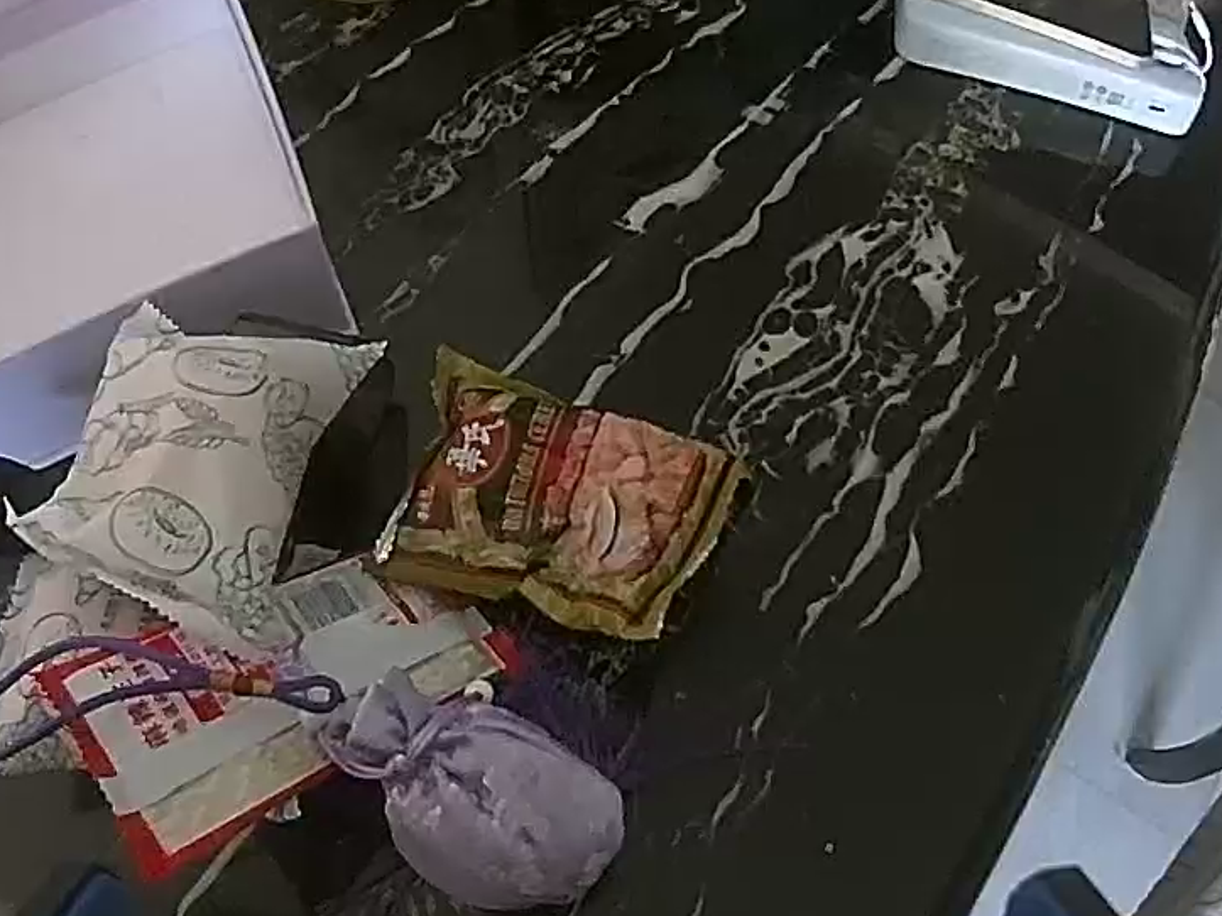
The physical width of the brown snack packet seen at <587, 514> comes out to 9.0 centimeters.
